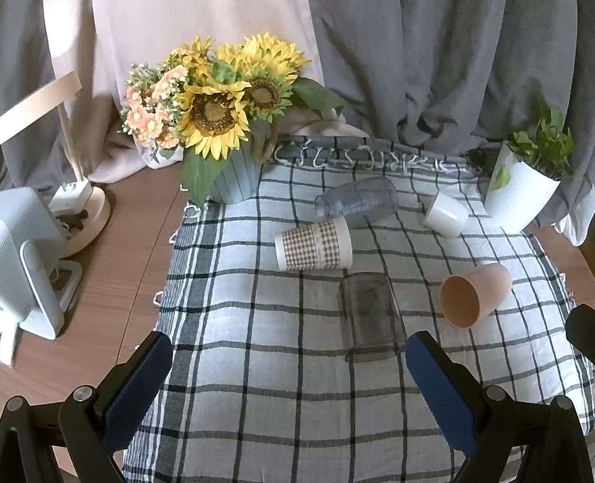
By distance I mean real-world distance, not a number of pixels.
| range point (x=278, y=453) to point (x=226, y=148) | 344 mm |
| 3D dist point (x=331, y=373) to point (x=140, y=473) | 252 mm |
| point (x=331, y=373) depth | 297 mm |
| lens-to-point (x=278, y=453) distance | 233 mm |
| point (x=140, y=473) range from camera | 195 mm |
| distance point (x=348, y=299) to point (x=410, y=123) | 415 mm |
